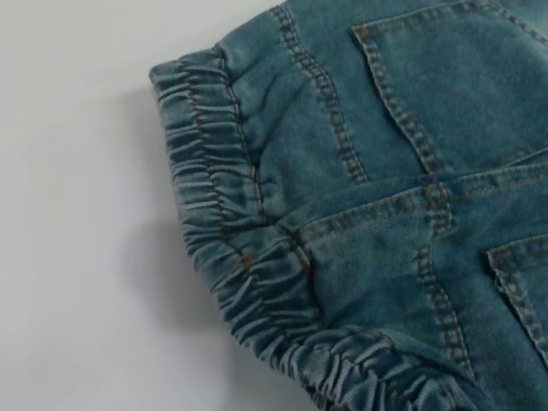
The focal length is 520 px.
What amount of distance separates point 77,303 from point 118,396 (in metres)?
0.047

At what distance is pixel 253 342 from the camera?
0.240 meters

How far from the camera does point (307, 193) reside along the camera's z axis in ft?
0.892

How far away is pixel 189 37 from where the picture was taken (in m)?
0.320

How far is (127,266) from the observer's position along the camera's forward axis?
257mm

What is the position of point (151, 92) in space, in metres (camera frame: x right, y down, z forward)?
(-0.067, -0.066, 0.301)

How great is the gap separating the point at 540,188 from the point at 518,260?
0.040 m

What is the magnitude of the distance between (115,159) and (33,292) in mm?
79

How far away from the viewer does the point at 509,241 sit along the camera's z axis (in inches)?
10.73

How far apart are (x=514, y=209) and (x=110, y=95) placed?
22.7 cm

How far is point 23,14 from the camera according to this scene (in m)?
0.316

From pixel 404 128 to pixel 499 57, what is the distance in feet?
0.287

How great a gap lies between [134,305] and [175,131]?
0.091 metres

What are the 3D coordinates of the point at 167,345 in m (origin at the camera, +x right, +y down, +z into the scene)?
(-0.047, 0.064, 0.244)

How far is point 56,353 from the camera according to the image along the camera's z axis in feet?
0.780

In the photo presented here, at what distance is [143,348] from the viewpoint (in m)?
0.242

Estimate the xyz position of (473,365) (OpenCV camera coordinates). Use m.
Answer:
(0.097, 0.074, 0.249)

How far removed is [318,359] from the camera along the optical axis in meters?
0.232
